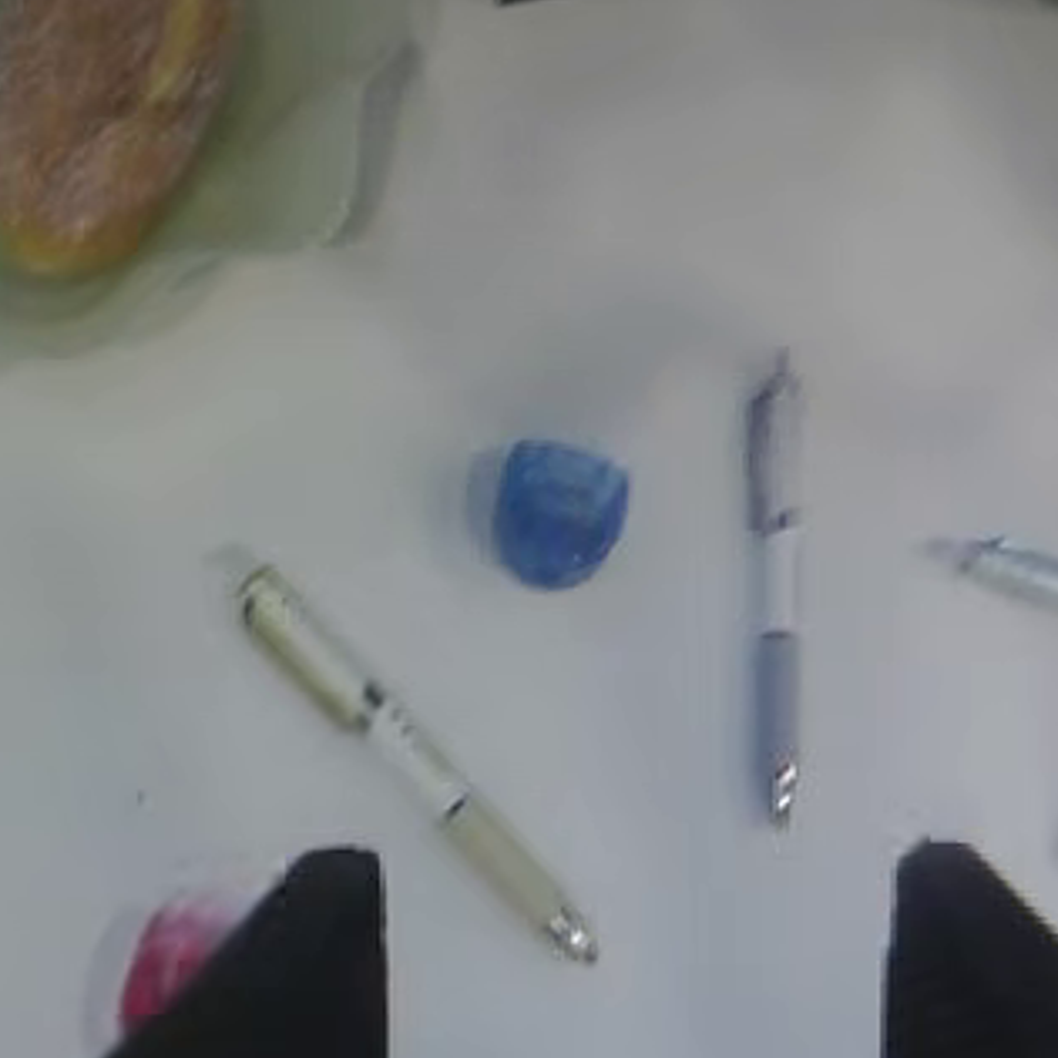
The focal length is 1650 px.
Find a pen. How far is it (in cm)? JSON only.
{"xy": [307, 649], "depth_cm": 44.3}
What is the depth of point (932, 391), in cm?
53.2
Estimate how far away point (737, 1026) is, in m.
0.446
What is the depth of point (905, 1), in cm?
58.6
